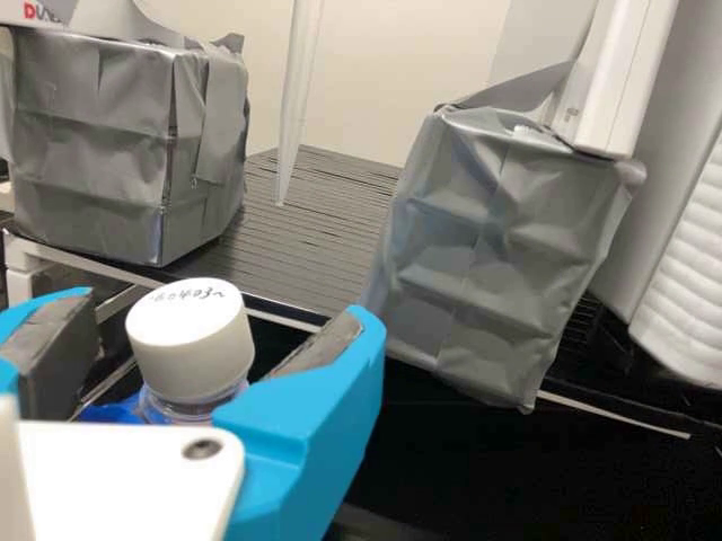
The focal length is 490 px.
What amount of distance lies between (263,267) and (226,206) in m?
0.053

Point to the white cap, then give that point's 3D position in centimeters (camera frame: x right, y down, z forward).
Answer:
(188, 328), at (-5.8, 1.9, 16.6)

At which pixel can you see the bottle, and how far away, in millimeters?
(182, 378), 166 millimeters

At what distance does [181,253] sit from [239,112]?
9.9 centimetres

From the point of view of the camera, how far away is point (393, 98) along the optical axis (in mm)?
679

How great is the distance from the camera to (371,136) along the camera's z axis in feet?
2.308

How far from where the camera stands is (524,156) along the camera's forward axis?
0.190m

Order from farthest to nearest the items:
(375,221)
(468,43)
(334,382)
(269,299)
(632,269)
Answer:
(468,43)
(375,221)
(269,299)
(632,269)
(334,382)

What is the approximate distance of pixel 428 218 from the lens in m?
0.207

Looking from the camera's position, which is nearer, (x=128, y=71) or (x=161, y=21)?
(x=128, y=71)

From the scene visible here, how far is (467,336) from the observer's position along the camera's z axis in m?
0.223

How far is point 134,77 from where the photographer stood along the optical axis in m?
0.238

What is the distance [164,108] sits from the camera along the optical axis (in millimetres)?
241

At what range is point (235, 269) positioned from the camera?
0.300 meters

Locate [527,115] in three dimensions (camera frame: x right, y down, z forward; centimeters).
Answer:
(9.2, -8.6, 27.3)

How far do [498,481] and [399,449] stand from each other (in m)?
0.063

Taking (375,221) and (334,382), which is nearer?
(334,382)

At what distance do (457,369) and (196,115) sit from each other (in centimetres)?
18.7

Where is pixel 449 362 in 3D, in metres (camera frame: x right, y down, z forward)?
(0.042, 0.043, 0.230)
